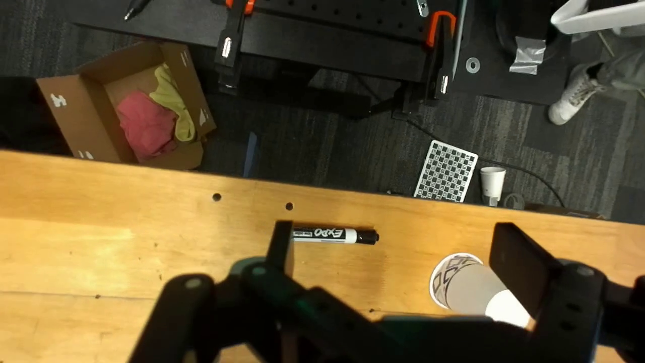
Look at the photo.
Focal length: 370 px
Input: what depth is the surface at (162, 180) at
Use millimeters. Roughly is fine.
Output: Roughly 405 millimetres.
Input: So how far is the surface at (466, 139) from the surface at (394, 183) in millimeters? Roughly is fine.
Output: Roughly 353 millimetres.
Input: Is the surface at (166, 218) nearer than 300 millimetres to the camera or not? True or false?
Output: False.
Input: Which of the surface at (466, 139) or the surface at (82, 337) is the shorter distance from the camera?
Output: The surface at (82, 337).
